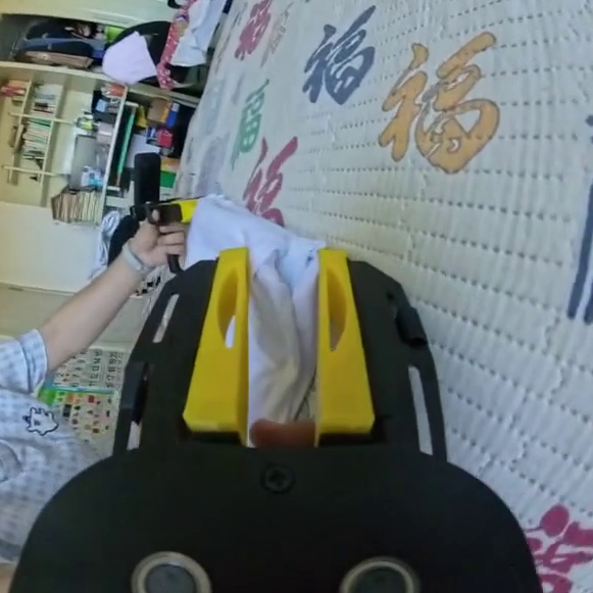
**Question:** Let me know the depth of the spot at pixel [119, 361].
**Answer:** ~2119 mm

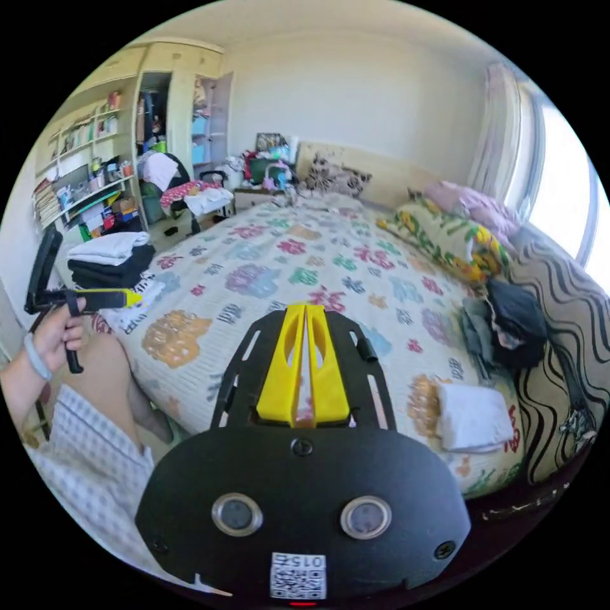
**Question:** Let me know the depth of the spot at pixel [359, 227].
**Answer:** ~1177 mm

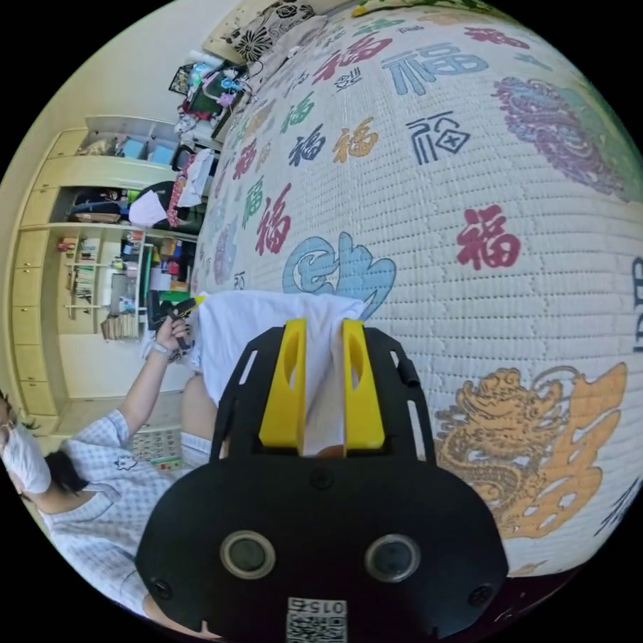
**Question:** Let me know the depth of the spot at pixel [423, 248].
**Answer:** ~146 mm

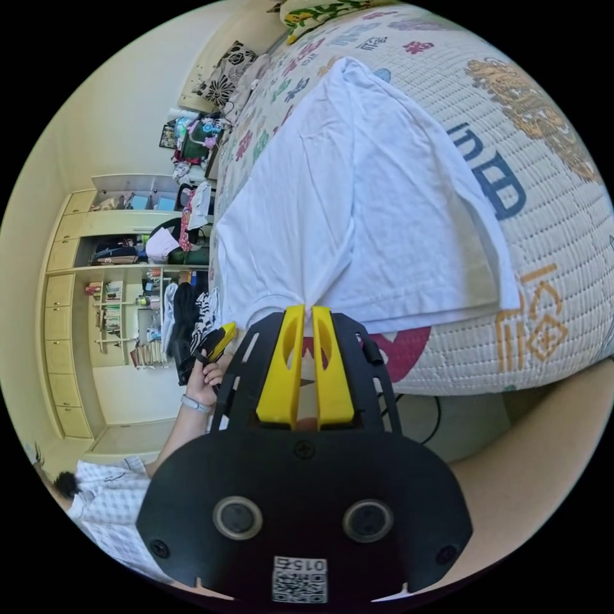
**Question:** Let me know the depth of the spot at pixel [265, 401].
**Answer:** ~63 mm

